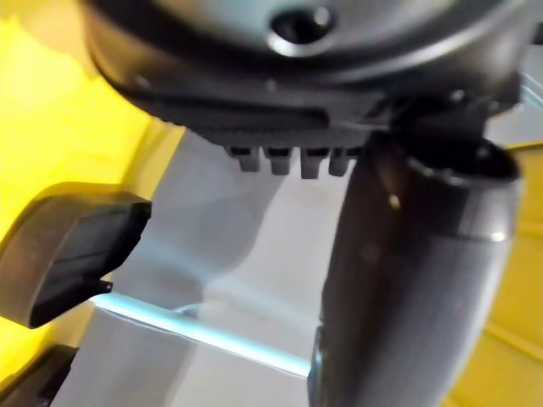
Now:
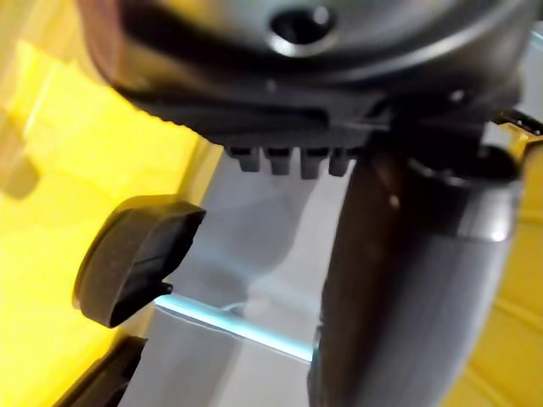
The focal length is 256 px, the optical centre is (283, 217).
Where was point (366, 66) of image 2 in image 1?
on the gripper
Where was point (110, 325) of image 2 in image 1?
[31, 325]
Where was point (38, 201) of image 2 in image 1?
out of view
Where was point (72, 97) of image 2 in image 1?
out of view
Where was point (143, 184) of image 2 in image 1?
[74, 168]
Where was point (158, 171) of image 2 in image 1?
[94, 156]
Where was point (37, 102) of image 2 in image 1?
out of view
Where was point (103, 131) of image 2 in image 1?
[18, 100]
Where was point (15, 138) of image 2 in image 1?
out of view
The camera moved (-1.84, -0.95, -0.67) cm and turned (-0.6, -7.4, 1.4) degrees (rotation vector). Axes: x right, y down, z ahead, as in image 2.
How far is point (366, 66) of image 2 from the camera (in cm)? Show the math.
Match in image 1: it moves with the camera, so can't triangulate
Estimated depth ~ 4.4 cm
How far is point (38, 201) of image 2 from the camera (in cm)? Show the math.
Match in image 1: out of view, so can't triangulate
Estimated depth ~ 15.2 cm
